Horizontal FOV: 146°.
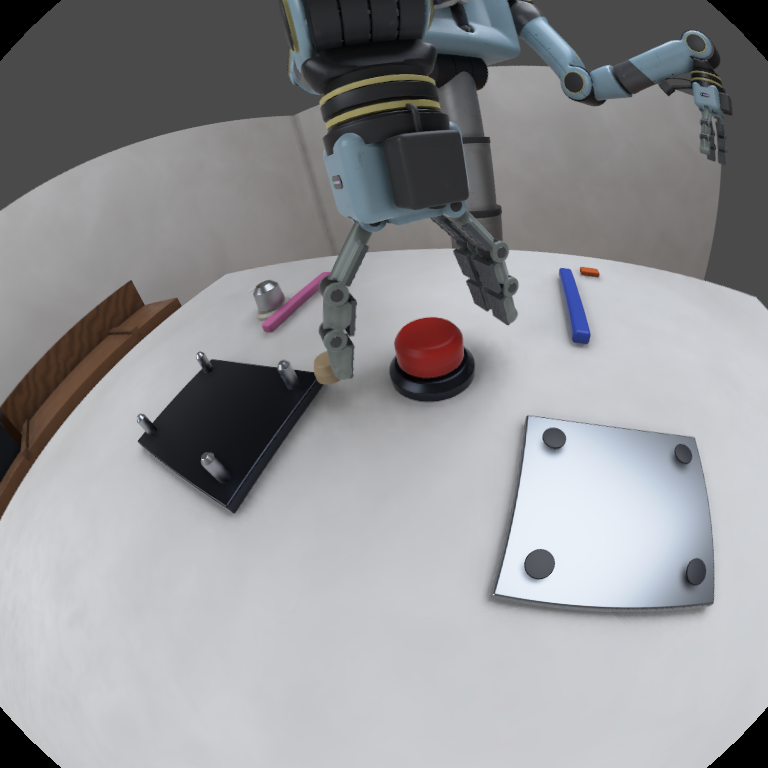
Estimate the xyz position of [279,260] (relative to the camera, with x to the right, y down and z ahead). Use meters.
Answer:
(-0.668, -0.789, 1.745)

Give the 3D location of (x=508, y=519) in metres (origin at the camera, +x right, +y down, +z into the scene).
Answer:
(0.070, 0.076, 0.148)

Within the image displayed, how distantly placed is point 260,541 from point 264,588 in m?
0.033

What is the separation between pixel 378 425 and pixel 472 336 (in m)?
0.129

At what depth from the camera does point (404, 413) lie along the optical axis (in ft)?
0.735

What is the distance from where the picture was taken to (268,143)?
4.559 ft

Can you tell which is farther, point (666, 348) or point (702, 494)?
point (666, 348)

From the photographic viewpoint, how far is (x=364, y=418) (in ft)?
0.749

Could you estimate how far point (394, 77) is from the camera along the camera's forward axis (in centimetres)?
8.5

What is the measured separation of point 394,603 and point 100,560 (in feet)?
0.886

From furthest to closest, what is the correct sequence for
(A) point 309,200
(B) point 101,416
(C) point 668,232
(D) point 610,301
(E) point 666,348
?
(A) point 309,200, (C) point 668,232, (B) point 101,416, (D) point 610,301, (E) point 666,348

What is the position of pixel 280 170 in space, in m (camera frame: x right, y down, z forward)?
(-0.675, -1.393, 1.550)

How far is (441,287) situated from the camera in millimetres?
366

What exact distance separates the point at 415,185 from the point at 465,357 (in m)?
0.151

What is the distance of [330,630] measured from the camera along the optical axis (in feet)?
0.391

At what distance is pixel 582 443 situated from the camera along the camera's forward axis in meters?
0.160

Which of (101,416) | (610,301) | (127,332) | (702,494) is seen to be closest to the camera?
(702,494)

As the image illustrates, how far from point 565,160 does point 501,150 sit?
0.379 meters

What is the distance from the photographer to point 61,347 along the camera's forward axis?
502 mm

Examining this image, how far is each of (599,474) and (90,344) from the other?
43.80 inches

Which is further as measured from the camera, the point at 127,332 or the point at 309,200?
the point at 309,200

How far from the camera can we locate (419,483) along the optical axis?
7.02 inches

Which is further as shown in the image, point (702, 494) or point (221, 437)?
point (221, 437)
